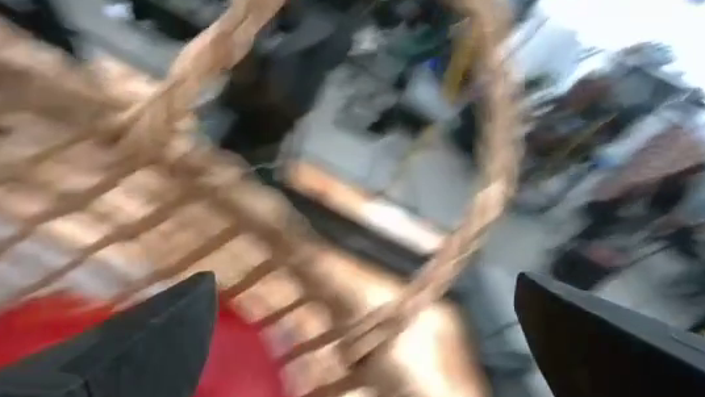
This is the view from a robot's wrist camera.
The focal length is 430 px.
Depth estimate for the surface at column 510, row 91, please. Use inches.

The depth is 6.4 in.

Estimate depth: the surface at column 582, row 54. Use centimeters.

451.5 cm.

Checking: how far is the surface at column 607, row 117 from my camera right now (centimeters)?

Depth: 422.6 cm.

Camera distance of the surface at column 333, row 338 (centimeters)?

About 17.4 cm.

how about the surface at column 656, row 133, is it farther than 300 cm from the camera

Yes

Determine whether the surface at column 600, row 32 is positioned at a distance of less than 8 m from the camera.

Yes

